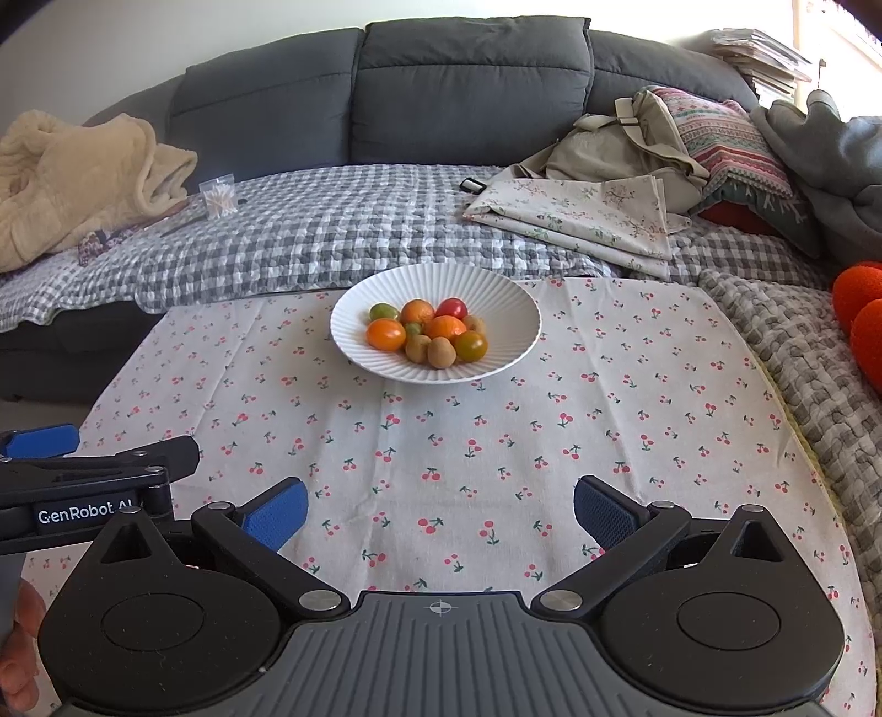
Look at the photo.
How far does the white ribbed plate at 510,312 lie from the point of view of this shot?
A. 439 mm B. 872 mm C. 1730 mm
A
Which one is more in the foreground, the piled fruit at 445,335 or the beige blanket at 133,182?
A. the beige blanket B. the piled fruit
B
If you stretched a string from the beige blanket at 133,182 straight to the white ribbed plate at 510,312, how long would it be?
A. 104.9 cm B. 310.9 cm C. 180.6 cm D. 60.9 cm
A
